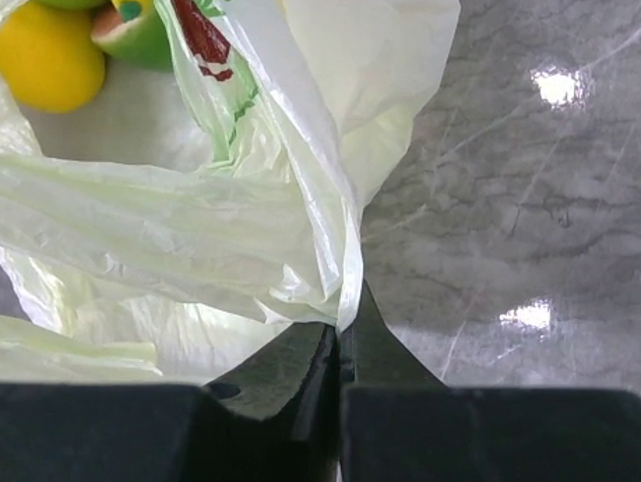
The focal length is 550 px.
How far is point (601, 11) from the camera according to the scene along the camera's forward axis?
0.592 ft

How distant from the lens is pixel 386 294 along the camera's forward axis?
0.802 feet

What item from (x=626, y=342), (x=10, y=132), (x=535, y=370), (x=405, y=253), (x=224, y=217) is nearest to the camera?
(x=224, y=217)

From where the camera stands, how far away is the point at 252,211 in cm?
15.3

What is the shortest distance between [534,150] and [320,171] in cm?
10.8

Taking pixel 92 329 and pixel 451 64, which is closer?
pixel 451 64

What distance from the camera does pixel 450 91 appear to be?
0.217 meters

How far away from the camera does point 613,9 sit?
0.584 feet

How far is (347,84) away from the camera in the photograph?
0.159 meters

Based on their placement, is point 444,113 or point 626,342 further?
point 444,113

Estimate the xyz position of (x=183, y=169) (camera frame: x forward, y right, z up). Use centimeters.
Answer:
(31.4, -7.6, 4.0)

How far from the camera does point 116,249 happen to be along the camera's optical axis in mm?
154

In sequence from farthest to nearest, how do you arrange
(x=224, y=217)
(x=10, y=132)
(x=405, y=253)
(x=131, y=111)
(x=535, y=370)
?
(x=131, y=111), (x=10, y=132), (x=405, y=253), (x=535, y=370), (x=224, y=217)

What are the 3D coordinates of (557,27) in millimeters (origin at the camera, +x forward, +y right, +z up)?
(190, 86, 78)

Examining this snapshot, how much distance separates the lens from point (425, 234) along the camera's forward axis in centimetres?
23.0

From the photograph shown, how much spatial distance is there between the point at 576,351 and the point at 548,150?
0.076 metres

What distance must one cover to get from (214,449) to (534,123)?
0.190 m

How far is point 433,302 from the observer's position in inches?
9.10

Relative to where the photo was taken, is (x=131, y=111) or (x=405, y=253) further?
(x=131, y=111)

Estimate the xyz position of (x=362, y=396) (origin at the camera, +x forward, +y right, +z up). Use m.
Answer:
(0.035, 0.003, -0.010)

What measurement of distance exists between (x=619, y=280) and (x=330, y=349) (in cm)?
13.7

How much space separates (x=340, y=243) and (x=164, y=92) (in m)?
0.227

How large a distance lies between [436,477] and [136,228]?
0.440ft
